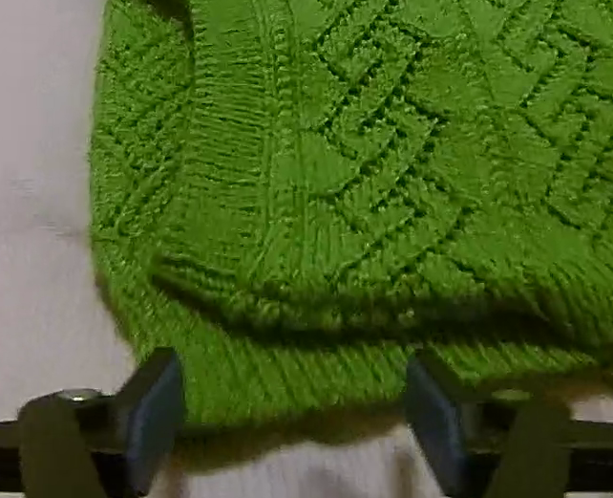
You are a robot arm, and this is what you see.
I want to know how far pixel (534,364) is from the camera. 183 millimetres
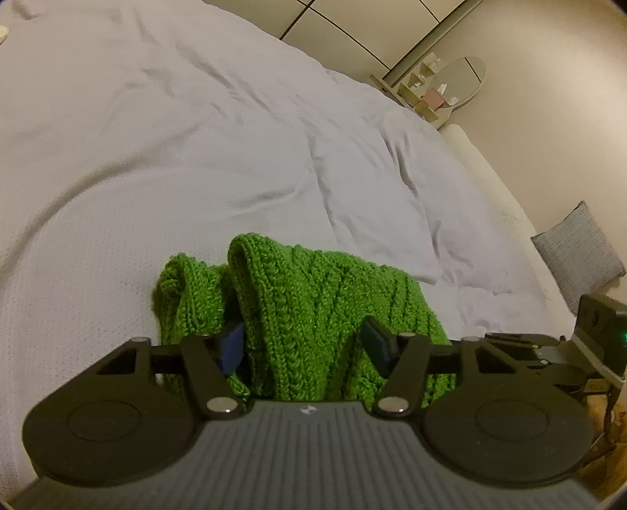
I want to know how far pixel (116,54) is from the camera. 225 millimetres
